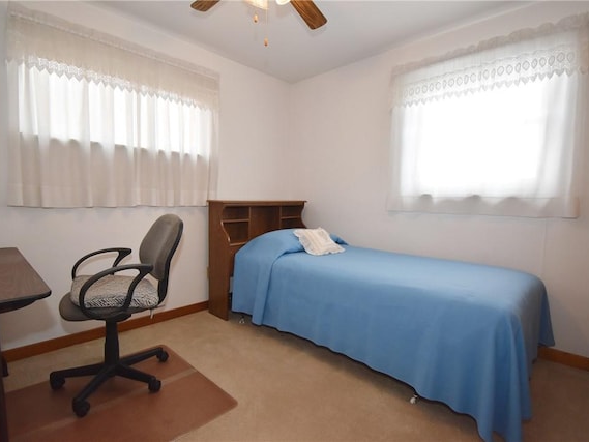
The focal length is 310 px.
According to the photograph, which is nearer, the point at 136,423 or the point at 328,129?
the point at 136,423

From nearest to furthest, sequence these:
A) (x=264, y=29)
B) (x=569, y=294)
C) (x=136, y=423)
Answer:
(x=136, y=423)
(x=569, y=294)
(x=264, y=29)

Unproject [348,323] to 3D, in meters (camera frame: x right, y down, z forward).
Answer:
(0.36, 0.69, 2.05)

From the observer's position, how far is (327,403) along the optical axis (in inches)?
69.7

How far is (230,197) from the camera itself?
11.0ft

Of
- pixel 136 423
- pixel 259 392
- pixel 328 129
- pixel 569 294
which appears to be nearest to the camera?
pixel 136 423

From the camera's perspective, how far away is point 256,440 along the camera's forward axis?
1.48 metres

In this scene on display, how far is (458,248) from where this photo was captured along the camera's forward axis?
266 cm

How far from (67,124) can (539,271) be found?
364 cm

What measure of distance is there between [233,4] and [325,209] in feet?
7.09

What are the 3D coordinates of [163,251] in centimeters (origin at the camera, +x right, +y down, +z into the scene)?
(-78, 18, 179)

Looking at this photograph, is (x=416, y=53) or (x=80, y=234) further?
(x=416, y=53)

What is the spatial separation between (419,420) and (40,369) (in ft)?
7.88

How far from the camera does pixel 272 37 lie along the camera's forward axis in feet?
9.26

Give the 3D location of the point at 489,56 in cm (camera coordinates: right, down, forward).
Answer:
(151, -128, 241)

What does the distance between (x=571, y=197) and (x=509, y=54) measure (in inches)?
44.8

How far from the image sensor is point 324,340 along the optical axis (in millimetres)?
2188

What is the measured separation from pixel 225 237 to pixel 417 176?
1867 millimetres

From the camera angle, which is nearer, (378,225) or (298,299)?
(298,299)

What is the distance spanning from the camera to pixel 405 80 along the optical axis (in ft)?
9.39

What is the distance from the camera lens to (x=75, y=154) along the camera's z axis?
7.41 feet

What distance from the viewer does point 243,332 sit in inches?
105

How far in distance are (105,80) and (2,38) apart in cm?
59
